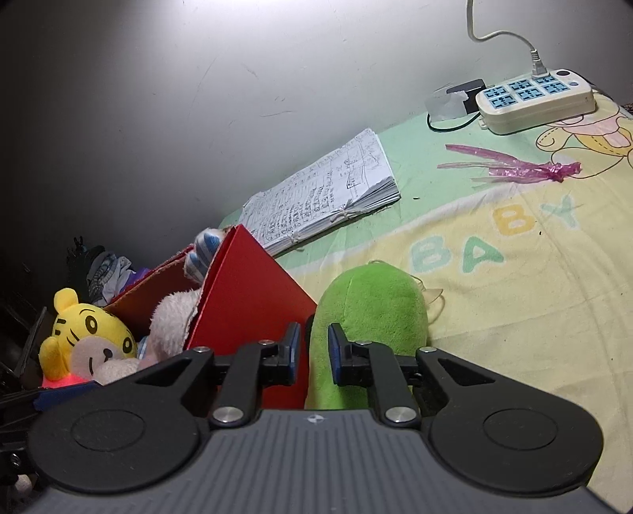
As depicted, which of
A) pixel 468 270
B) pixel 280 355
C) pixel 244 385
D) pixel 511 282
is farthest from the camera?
pixel 468 270

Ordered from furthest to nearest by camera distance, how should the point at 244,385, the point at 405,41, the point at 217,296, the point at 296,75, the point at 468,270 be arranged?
the point at 296,75 > the point at 405,41 > the point at 468,270 > the point at 217,296 > the point at 244,385

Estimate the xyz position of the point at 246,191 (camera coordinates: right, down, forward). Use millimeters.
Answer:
(-153, -141, 616)

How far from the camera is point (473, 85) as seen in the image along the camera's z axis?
345 millimetres

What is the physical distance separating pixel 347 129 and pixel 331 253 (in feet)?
0.913

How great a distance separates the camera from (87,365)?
0.717 ft

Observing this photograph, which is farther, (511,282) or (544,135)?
(544,135)

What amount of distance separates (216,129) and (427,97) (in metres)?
0.399

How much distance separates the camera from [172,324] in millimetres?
151

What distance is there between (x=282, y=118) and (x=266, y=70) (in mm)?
95

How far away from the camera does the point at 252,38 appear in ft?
1.277

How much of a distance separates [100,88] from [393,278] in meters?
0.712

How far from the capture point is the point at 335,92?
44.8 centimetres

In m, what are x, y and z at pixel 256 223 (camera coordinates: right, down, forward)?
(-0.099, -0.054, 0.471)

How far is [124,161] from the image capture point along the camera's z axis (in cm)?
58.0

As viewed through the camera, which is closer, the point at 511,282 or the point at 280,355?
the point at 280,355

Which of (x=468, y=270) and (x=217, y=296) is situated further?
(x=468, y=270)

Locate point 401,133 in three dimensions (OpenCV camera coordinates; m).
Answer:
(0.139, -0.203, 0.441)

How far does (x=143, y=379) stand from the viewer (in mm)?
67

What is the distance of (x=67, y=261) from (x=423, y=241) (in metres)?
1.294

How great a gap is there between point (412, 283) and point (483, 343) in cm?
6.8

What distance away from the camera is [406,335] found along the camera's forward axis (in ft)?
0.495

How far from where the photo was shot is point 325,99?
461 millimetres
